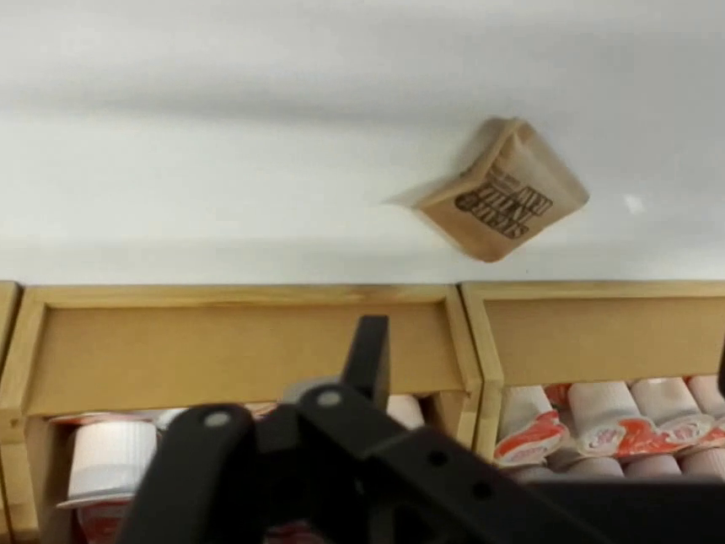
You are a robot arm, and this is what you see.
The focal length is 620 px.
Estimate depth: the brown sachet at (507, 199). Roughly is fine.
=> Around 217mm
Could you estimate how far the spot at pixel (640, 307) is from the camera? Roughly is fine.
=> Around 275mm
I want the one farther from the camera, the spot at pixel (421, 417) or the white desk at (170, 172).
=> The spot at pixel (421, 417)
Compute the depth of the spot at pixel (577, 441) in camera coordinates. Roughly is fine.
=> Around 260mm
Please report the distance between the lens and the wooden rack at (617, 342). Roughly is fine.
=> Around 260mm
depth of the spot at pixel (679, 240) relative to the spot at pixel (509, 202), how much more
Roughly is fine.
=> Around 42mm
